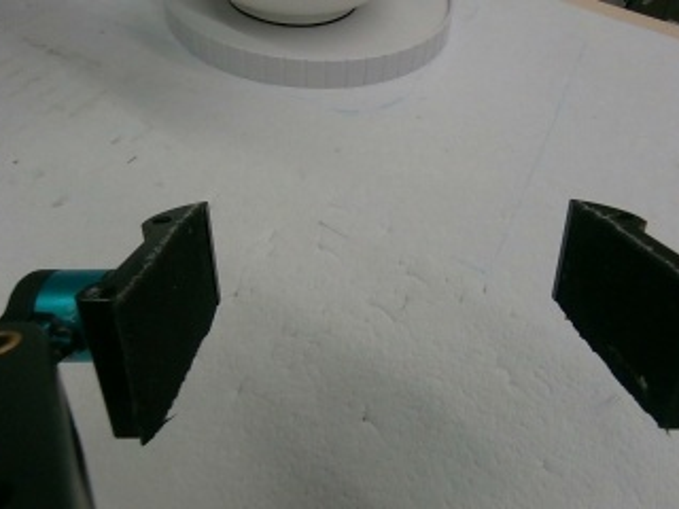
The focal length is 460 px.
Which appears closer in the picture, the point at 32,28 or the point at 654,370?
the point at 654,370

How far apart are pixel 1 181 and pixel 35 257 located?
0.04 m

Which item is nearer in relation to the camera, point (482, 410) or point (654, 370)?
point (654, 370)

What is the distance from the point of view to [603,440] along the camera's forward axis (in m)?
0.13

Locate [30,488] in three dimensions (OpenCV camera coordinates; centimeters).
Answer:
(-2.9, 2.2, 4.3)

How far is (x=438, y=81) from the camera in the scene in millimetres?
240

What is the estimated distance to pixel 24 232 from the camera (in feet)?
0.54

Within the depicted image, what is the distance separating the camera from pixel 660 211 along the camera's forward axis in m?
0.19

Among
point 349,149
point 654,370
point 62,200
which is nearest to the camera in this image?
point 654,370

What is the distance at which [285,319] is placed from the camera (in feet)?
0.49

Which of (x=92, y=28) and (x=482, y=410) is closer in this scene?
(x=482, y=410)

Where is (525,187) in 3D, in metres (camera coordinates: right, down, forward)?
(0.080, -0.029, 0.196)

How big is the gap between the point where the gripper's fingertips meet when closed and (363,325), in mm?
42

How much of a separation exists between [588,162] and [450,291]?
0.11 meters

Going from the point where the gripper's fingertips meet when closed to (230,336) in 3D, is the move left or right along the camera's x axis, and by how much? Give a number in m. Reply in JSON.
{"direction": "left", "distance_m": 0.045}

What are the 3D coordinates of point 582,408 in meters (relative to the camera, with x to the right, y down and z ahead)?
(0.074, 0.047, 0.139)

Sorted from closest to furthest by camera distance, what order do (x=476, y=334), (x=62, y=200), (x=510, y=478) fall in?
(x=510, y=478), (x=476, y=334), (x=62, y=200)

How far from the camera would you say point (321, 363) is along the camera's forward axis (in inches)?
5.59

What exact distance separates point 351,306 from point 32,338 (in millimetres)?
103

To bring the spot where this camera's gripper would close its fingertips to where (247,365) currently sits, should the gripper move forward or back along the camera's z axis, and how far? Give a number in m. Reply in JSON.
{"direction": "forward", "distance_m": 0.028}

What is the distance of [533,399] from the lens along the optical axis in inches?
5.49

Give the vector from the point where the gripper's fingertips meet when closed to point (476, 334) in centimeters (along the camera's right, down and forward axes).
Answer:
(3.4, 2.0, 4.0)

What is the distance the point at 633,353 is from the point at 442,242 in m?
0.09

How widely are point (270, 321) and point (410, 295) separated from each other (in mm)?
48

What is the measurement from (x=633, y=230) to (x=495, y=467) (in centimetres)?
7.6

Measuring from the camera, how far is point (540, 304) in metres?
0.16

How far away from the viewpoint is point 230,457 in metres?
0.12
